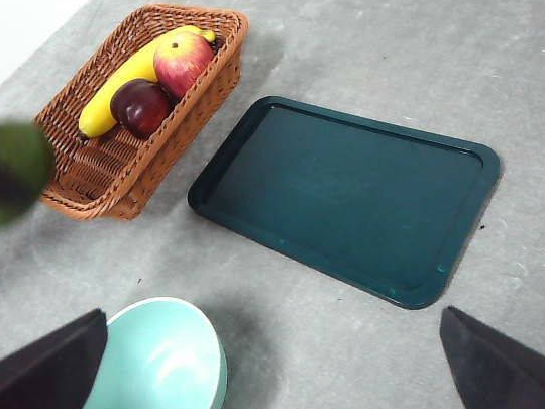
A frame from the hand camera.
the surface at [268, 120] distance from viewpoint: 50 centimetres
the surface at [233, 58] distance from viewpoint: 52 centimetres
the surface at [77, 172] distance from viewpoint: 54 centimetres
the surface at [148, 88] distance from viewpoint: 50 centimetres
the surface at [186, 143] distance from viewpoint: 51 centimetres
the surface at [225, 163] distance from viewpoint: 49 centimetres
